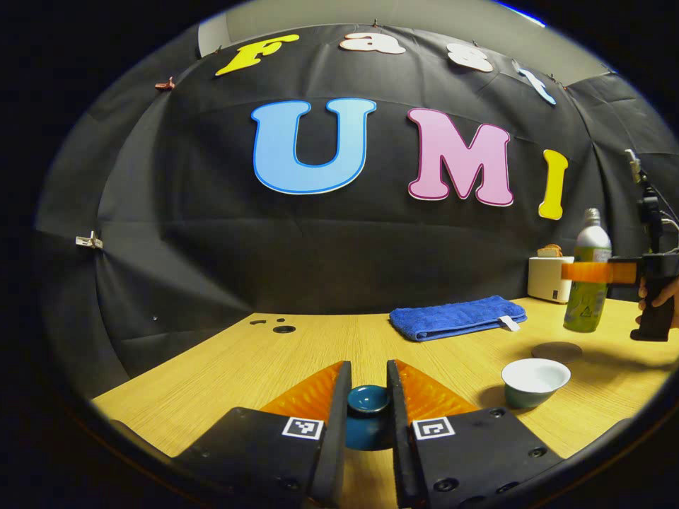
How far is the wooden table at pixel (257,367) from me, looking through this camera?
approx. 29.4 centimeters
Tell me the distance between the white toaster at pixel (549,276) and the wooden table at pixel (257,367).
approx. 84.2 centimeters
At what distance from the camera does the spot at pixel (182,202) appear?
approx. 51.4 centimeters
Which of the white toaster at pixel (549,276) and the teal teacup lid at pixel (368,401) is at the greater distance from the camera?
the white toaster
